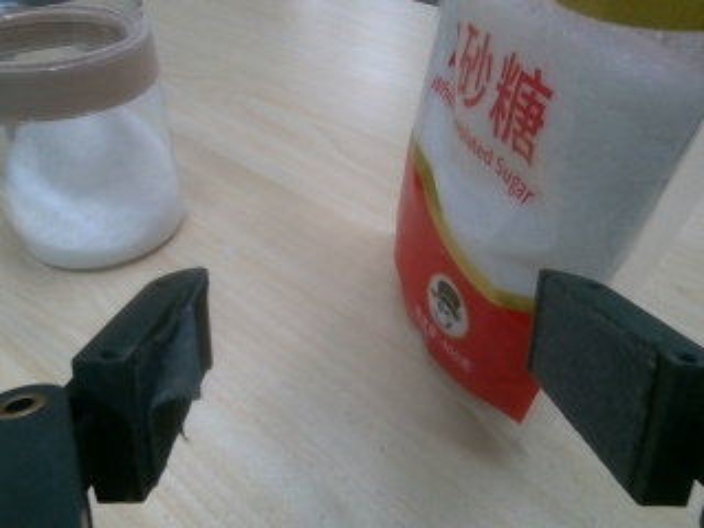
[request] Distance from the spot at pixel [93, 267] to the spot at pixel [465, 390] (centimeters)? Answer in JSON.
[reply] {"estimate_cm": 17.0}
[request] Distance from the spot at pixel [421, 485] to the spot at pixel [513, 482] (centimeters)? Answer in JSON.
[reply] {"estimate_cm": 3.1}
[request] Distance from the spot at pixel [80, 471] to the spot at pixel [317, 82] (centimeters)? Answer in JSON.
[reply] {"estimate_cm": 37.3}
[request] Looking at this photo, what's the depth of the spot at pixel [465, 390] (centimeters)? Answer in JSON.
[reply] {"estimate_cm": 18.4}
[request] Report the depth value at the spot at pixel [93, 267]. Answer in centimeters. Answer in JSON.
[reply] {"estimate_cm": 21.3}
